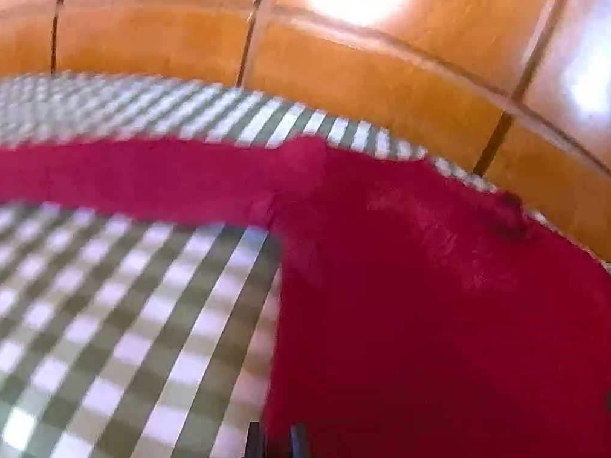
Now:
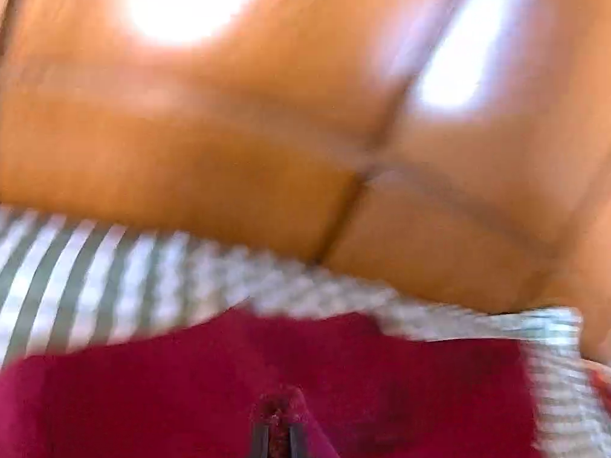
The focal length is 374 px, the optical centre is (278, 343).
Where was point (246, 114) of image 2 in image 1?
[432, 67]
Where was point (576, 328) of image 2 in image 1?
out of view
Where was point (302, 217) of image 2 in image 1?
[467, 143]
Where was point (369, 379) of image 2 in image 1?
[506, 215]
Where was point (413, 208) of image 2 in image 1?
[544, 151]
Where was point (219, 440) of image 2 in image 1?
[419, 194]
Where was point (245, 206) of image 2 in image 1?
[429, 128]
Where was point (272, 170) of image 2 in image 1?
[448, 106]
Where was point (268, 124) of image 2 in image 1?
[446, 76]
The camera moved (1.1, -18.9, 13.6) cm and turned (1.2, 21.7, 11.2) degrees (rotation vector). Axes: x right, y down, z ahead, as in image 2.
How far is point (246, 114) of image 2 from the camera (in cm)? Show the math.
Same point in image 1: (432, 67)
Lens distortion: too large to triangulate
Depth by eye ≈ 29.9 cm
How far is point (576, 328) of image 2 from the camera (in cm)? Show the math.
Same point in image 1: out of view, so can't triangulate
Depth by eye ≈ 56.9 cm
